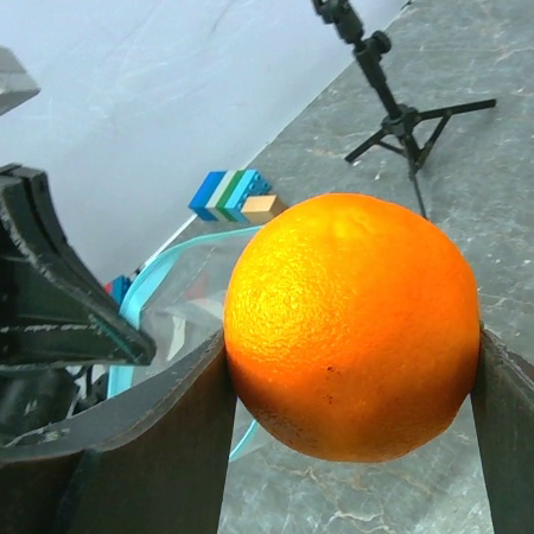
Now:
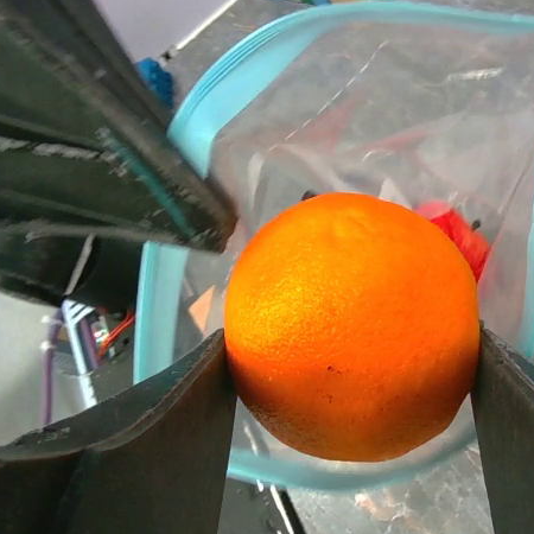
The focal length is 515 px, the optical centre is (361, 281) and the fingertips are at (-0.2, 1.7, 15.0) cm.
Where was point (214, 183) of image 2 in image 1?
[142, 331]
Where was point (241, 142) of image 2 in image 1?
[156, 309]
